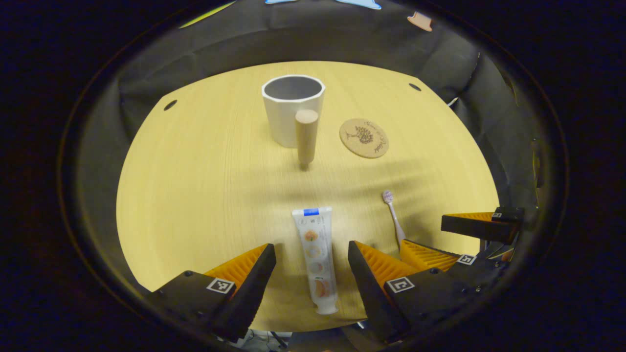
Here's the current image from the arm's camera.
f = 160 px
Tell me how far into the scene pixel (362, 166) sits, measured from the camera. 9.2 inches.
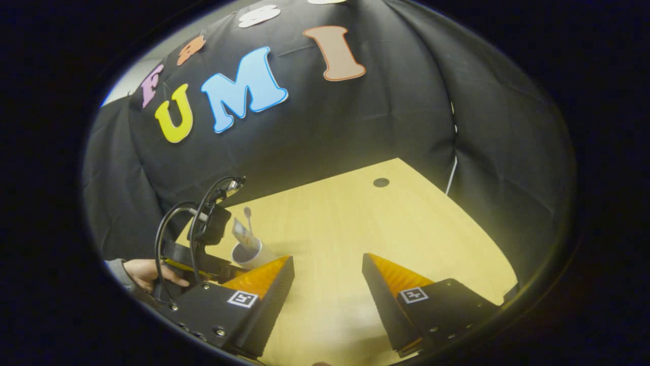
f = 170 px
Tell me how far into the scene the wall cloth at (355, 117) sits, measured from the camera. 20.2 inches.
